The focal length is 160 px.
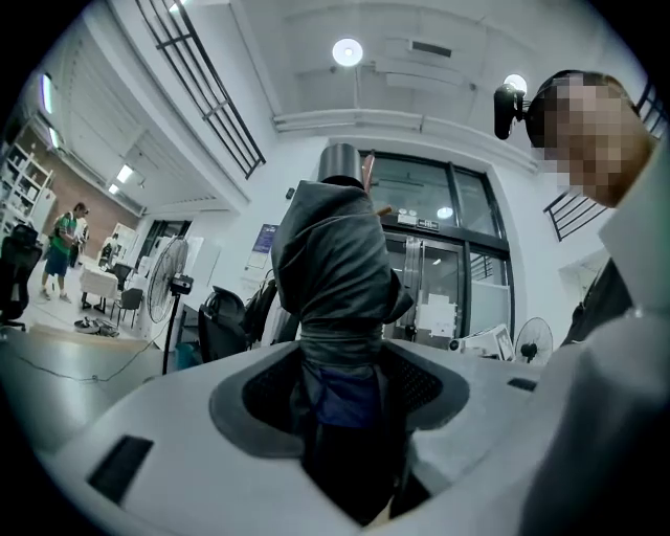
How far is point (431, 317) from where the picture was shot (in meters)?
1.772

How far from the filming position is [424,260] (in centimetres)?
200.3

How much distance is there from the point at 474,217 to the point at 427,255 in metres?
1.427

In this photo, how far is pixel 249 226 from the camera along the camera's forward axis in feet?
7.225

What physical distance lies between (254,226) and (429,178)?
3.260 metres

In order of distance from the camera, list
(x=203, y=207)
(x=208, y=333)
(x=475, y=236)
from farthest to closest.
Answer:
(x=203, y=207)
(x=475, y=236)
(x=208, y=333)

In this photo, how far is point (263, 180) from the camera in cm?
252.8

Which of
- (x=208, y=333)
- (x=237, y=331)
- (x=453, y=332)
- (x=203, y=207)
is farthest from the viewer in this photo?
(x=203, y=207)

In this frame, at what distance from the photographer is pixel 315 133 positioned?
110.67 inches

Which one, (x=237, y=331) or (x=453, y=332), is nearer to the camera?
(x=237, y=331)

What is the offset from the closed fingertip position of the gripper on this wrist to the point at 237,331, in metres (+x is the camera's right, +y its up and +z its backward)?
(-0.481, -0.255, -0.539)

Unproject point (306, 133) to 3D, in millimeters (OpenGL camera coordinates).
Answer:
(-669, 2944, -2847)

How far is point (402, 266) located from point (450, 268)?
71.5 cm

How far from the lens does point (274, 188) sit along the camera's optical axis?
94.08 inches

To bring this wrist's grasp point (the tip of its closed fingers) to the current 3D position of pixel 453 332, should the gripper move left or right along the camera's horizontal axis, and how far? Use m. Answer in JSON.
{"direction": "right", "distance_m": 1.496}

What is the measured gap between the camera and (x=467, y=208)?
7.495ft

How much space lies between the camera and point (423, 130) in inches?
89.65

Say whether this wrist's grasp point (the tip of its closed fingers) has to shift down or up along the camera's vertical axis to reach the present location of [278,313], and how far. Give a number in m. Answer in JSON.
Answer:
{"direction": "down", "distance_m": 0.401}

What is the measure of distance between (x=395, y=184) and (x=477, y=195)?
5.792 feet

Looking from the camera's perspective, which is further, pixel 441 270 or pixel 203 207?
pixel 203 207

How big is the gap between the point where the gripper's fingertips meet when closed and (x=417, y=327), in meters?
2.039

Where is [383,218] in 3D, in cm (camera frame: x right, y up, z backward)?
(68.8, 70.9, -220.4)

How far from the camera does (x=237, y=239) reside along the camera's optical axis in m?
2.165

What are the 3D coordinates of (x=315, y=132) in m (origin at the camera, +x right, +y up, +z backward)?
(-0.450, 2.894, -2.784)

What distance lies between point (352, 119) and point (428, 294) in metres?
3.429

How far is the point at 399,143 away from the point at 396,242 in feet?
7.103
